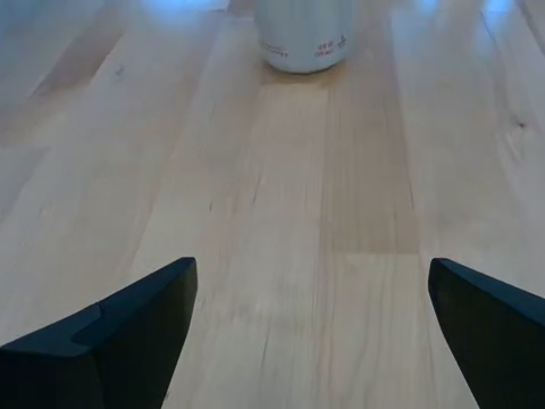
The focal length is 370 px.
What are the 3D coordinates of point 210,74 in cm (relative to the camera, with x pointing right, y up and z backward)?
(-4.6, 9.7, -27.4)

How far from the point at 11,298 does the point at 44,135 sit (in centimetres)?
12.4

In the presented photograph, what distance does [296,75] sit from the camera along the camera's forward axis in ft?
0.85

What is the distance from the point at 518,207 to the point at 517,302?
12.3 cm

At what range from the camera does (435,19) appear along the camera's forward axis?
0.28 meters

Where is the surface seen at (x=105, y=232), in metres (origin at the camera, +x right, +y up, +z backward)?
(-0.091, -0.015, -0.200)

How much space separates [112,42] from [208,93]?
130mm

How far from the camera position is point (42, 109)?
27.7cm

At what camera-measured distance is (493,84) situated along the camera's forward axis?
228 mm

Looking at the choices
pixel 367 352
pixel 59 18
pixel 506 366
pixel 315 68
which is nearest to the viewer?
pixel 506 366

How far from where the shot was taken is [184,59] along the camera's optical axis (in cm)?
29.2

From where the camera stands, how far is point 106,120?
0.26 metres

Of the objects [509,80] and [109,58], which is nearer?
[509,80]

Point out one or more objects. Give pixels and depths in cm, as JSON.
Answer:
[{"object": "silver can", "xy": [304, 38], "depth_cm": 24.1}]

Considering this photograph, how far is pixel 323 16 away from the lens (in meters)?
0.23

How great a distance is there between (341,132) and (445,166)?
62mm

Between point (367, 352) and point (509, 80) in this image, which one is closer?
point (367, 352)

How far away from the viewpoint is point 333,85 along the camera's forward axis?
0.814 ft
